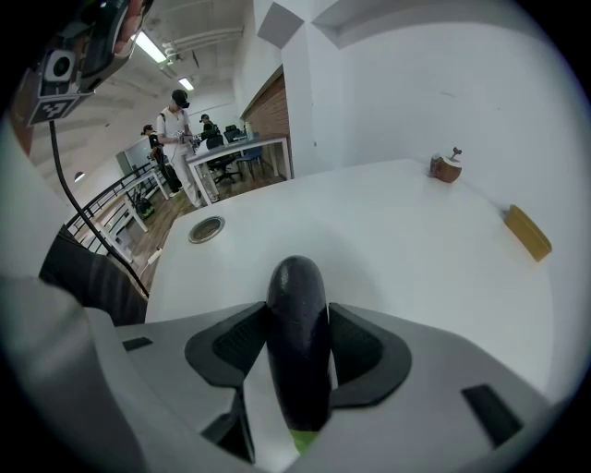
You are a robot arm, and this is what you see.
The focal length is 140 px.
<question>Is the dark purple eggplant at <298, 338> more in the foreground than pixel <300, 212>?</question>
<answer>yes</answer>
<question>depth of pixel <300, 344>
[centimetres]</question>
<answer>about 8cm</answer>
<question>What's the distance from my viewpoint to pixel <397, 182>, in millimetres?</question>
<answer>about 286mm</answer>
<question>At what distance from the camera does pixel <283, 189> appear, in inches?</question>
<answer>about 11in</answer>
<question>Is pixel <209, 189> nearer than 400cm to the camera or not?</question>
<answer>yes</answer>
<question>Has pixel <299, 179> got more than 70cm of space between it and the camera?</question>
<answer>no</answer>
